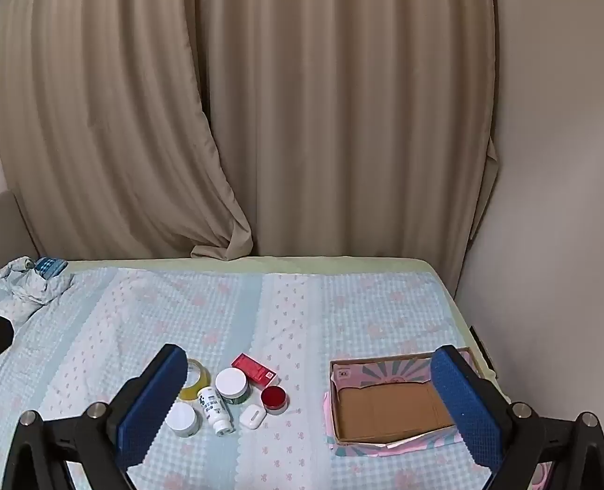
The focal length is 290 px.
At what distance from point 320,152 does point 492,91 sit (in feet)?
1.982

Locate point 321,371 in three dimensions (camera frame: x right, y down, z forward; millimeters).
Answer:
(44, 287, 606)

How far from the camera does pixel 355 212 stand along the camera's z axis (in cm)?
101.1

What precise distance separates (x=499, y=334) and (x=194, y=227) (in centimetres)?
110.6

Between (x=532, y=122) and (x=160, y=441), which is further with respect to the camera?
(x=532, y=122)

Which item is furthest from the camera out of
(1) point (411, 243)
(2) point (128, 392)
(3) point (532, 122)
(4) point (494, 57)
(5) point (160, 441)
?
(1) point (411, 243)

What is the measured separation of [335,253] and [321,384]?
557 millimetres

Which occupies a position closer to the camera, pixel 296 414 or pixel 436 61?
pixel 296 414

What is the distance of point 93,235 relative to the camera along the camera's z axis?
1.027 m

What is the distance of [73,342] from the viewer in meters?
0.639

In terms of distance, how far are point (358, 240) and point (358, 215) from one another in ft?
0.351

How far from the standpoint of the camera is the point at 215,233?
985 mm

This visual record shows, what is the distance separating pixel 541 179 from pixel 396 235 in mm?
601

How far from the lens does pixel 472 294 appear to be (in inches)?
36.12

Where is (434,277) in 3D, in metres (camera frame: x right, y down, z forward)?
(0.442, 0.104, 0.883)

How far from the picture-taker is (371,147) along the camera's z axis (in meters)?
0.875

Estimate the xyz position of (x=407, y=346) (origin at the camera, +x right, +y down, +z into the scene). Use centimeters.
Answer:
(26.2, 24.8, 64.5)

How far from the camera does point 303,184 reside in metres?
0.953

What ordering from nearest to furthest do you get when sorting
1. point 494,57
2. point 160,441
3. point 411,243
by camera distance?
point 160,441 → point 494,57 → point 411,243

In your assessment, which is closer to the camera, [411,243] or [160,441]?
[160,441]

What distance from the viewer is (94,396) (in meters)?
0.499

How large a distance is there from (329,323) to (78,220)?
1146 millimetres

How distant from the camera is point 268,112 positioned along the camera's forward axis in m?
0.802
